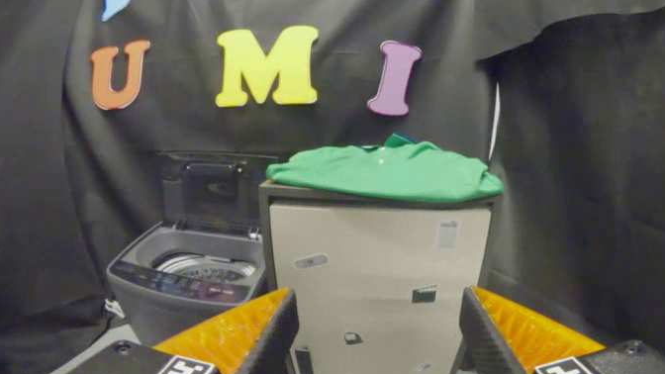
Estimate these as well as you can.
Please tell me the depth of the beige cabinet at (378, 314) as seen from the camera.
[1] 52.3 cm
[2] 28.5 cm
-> [1]
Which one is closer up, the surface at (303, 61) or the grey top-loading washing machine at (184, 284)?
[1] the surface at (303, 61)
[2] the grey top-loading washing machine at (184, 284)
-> [2]
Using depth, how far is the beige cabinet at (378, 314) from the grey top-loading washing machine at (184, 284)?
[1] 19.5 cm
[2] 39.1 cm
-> [2]
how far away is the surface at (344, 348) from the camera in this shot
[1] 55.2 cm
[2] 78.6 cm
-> [1]
